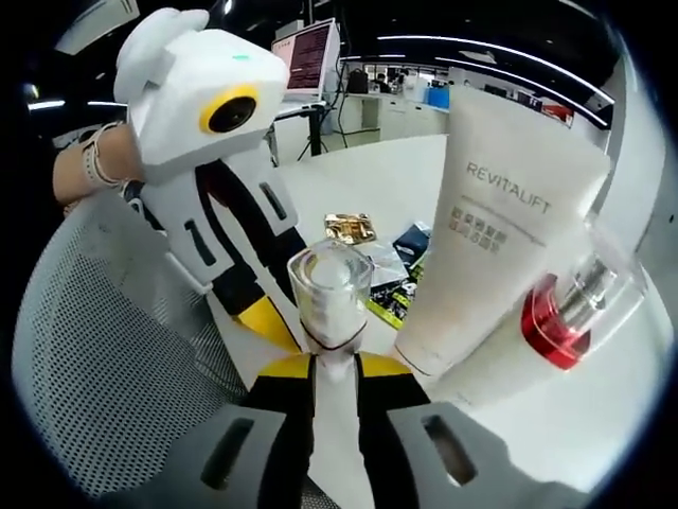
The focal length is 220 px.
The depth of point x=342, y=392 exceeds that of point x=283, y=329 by 31 mm.
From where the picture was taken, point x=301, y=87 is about 461 mm away.
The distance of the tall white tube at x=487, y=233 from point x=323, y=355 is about 100 mm.
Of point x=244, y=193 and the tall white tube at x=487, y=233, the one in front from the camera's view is the tall white tube at x=487, y=233.
